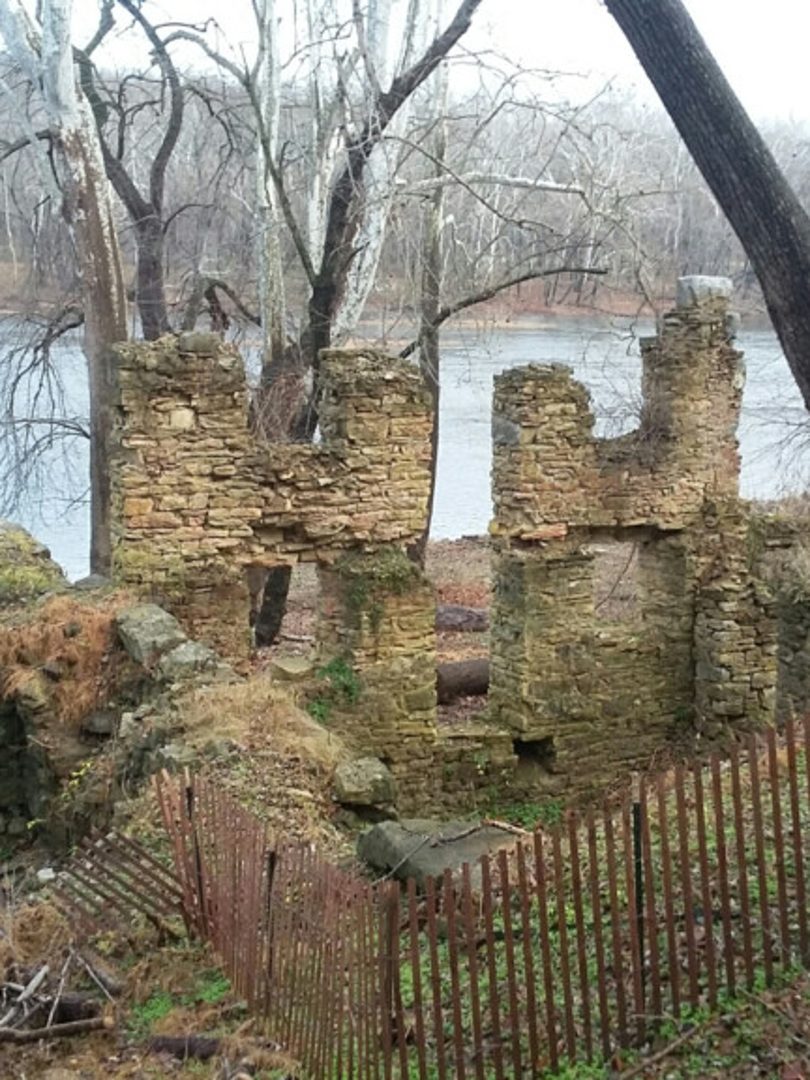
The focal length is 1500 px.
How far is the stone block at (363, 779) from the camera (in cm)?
847.7
